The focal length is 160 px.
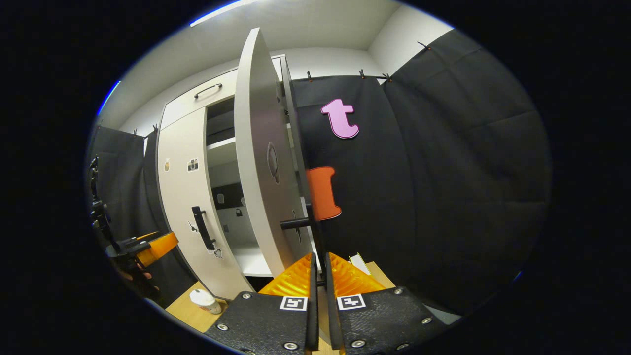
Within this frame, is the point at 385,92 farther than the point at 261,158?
Yes

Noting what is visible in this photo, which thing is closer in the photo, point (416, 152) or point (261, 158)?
point (261, 158)

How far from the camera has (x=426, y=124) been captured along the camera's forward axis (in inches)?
24.18

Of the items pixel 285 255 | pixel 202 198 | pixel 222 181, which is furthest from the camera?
pixel 222 181

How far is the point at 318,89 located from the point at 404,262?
4.209 feet

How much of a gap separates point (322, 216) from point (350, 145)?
42.8 centimetres

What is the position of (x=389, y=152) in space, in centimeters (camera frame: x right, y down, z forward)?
(39.3, -17.4, 77.1)

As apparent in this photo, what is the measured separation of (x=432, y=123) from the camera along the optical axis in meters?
0.577

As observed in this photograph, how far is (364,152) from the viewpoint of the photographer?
773 millimetres

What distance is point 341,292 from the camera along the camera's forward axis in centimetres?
6.9

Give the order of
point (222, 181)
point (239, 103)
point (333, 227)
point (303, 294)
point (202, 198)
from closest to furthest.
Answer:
point (303, 294), point (239, 103), point (202, 198), point (222, 181), point (333, 227)

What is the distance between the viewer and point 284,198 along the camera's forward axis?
17.4cm

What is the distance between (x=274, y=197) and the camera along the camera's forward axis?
0.131 metres

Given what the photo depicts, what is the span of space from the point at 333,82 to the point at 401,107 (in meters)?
0.461

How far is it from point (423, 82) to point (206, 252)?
1.209 meters

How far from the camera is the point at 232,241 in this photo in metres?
0.609

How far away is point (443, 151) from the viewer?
1.778 ft

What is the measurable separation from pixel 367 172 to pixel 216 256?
738mm

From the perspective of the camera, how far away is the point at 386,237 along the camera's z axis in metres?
0.730

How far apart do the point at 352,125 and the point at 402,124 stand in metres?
0.319

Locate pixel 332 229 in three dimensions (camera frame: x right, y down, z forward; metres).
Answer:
(0.079, 0.270, 0.747)

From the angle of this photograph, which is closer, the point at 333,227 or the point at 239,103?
the point at 239,103

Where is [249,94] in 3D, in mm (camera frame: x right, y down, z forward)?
(-52, -77, 97)
